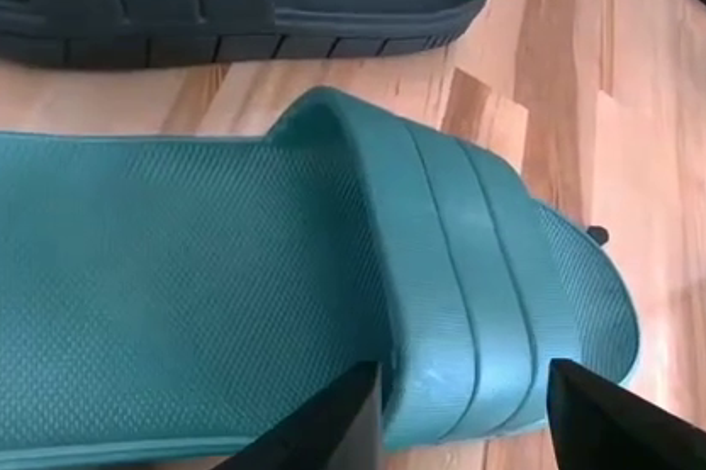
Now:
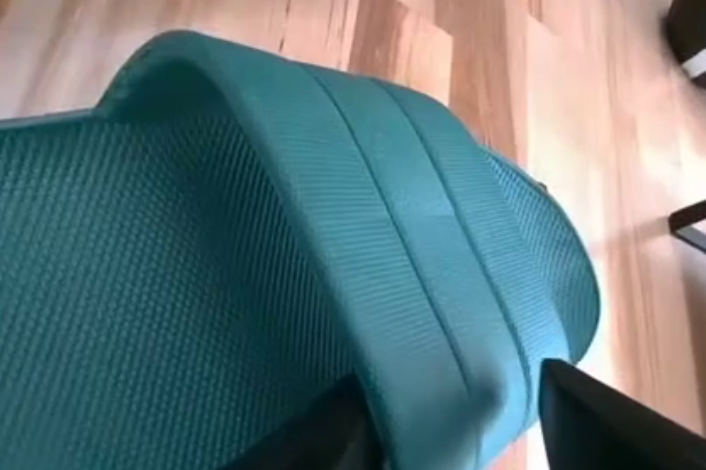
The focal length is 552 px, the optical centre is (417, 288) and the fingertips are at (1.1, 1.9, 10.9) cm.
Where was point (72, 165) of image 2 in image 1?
[242, 172]
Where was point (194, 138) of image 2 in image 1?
[322, 165]
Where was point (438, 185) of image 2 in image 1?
[483, 206]
